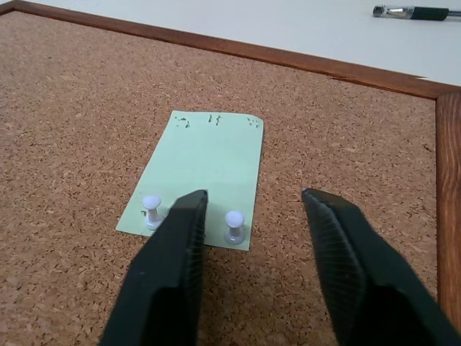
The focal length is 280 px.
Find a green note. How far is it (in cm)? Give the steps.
Pixel: (204, 176)
Edge pixels: (145, 167), (257, 184)
Size in pixels = √((257 − 145)² + (184 − 167)²) = 113 px
Real size ≈ 5.0 cm
Distance = focal length × real size / size in pixels = 280 × 5.0 / 113 = 12.4 cm
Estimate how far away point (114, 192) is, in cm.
11.8
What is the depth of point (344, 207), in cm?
7.7
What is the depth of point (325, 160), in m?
0.129
